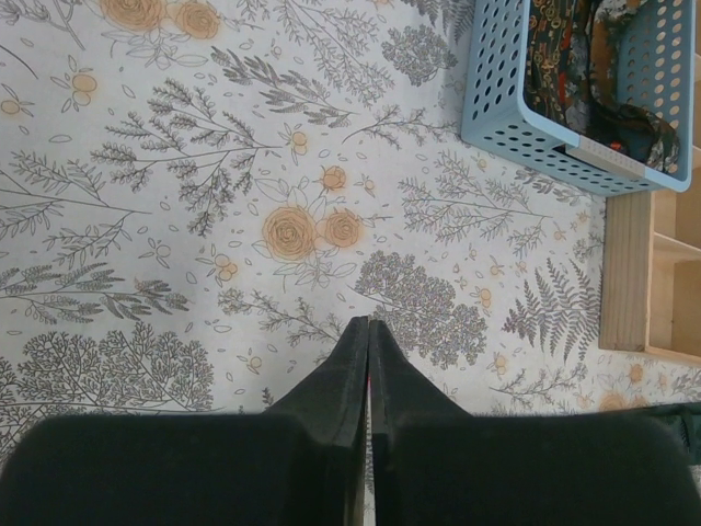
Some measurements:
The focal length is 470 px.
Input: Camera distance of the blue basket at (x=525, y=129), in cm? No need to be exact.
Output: 36 centimeters.
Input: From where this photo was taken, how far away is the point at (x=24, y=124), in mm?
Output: 286 millimeters.
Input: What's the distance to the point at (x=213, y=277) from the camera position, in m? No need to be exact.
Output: 0.32 meters.
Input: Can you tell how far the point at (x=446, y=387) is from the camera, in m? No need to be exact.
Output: 0.38 meters.
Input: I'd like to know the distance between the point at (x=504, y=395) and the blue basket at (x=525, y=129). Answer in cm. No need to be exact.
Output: 22 centimeters.
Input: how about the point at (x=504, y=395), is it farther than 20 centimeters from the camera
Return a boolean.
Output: True
